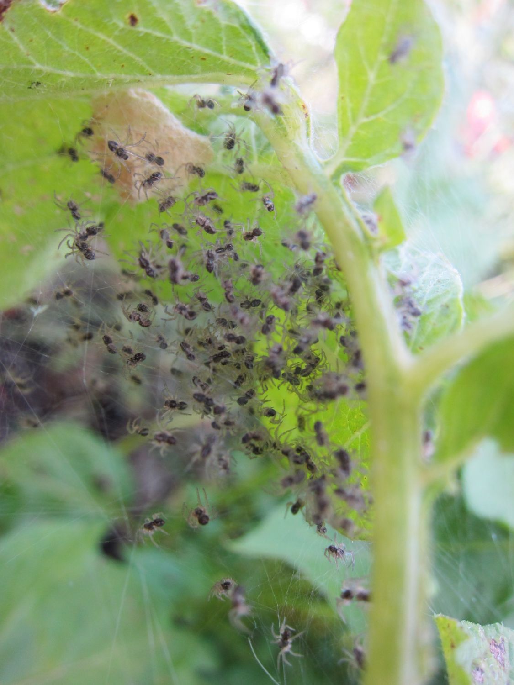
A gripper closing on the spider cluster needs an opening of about 4 cm.
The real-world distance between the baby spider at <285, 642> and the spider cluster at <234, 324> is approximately 4 cm.
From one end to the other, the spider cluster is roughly 7 cm.
